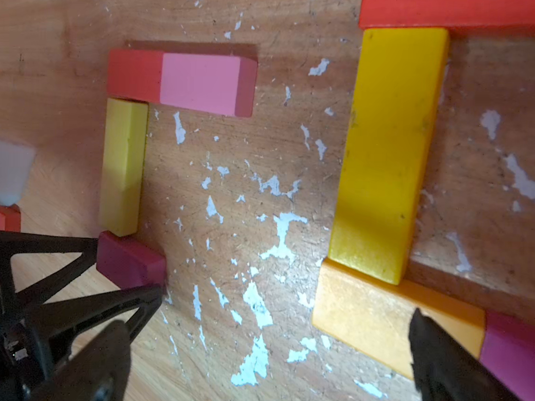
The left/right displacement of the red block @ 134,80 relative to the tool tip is 9.0 cm to the left.
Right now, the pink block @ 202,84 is 12.3 cm from the gripper tips.
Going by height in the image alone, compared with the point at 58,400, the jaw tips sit higher.
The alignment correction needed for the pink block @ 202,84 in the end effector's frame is 3.9 cm to the left and 4.3 cm up.
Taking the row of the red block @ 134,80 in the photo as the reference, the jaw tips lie below it.
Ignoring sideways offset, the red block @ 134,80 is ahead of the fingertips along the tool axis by 14.1 cm.
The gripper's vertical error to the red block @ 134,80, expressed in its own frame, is 3.7 cm up.
